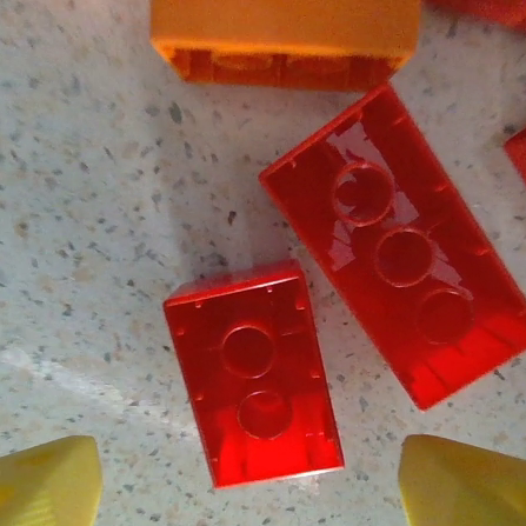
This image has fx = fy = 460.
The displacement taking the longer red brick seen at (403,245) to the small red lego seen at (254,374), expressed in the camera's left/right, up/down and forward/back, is 31 mm left, 29 mm down and 8 mm forward.
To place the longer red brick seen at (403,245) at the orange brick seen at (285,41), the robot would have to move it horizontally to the left in the image.
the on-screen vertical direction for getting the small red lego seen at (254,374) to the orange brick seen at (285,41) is up
